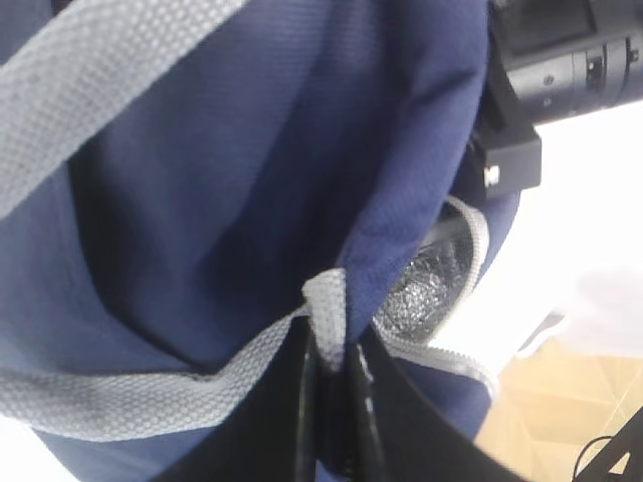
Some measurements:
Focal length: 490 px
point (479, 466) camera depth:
6.3 centimeters
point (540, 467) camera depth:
134.5 centimeters
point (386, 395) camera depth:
8.3 centimeters
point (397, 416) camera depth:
7.7 centimeters
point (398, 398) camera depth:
8.2 centimeters
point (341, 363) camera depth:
10.1 centimeters
